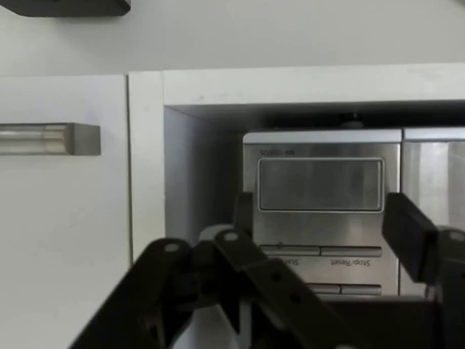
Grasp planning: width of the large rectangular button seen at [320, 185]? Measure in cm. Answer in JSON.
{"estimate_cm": 2.9}

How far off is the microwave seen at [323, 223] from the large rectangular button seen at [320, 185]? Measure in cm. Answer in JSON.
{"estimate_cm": 2.1}

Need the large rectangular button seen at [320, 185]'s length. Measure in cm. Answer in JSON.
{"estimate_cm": 6.9}

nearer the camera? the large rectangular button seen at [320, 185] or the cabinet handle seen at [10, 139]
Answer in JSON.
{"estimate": "cabinet handle"}

